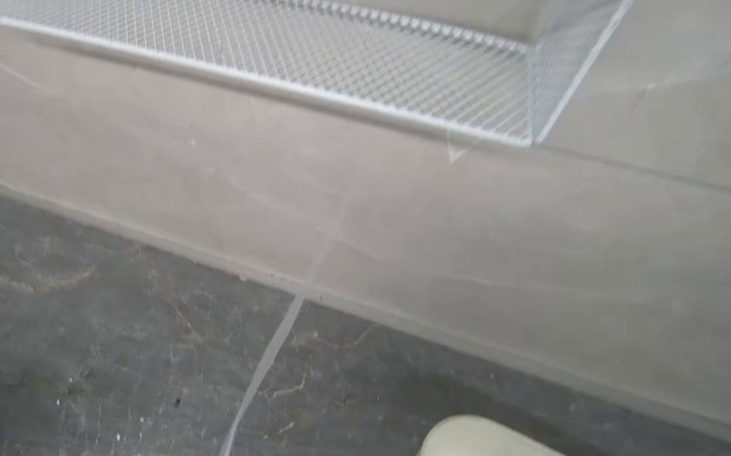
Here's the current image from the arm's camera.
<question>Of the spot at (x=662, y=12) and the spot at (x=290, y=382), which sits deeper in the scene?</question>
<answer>Comparing the spot at (x=662, y=12) with the spot at (x=290, y=382), the object at greater depth is the spot at (x=290, y=382).</answer>
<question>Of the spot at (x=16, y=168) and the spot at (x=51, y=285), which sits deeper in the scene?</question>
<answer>Comparing the spot at (x=16, y=168) with the spot at (x=51, y=285), the object at greater depth is the spot at (x=16, y=168).</answer>
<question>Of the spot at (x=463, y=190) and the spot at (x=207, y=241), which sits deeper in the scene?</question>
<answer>Comparing the spot at (x=463, y=190) with the spot at (x=207, y=241), the object at greater depth is the spot at (x=207, y=241).</answer>
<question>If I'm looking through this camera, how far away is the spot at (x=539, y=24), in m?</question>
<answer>The spot at (x=539, y=24) has a depth from the camera of 0.391 metres.</answer>
